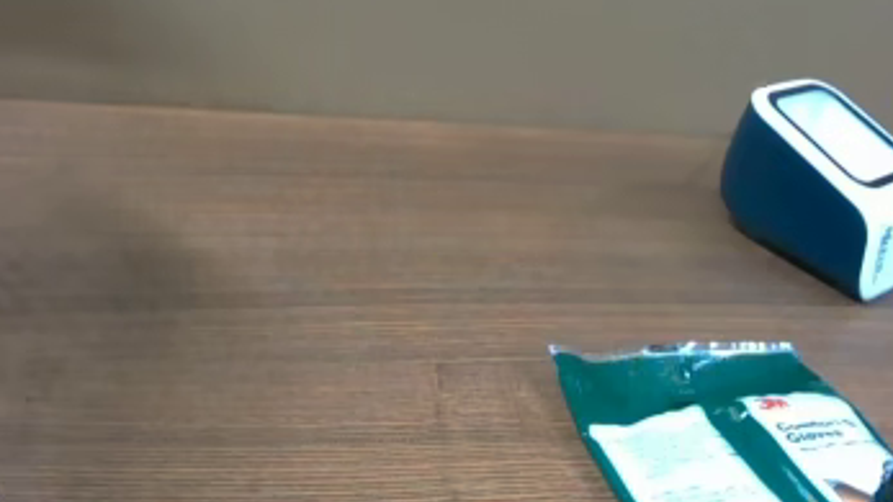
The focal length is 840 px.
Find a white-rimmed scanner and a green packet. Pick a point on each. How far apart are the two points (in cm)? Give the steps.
White-rimmed scanner: pixel (829, 191), depth ~ 46.5 cm
Green packet: pixel (742, 462), depth ~ 32.9 cm
Gap in the image plane ~ 14.9 cm
Depth gap = 46.5 - 32.9 = 13.6 cm
Straight-line distance = sqrt(gap in the image plane**2 + depth gap**2) = sqrt(14.9**2 + 13.6**2) = 20.2 cm
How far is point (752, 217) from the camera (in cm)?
52.0
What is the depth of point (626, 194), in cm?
56.1
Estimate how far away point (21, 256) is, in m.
0.42
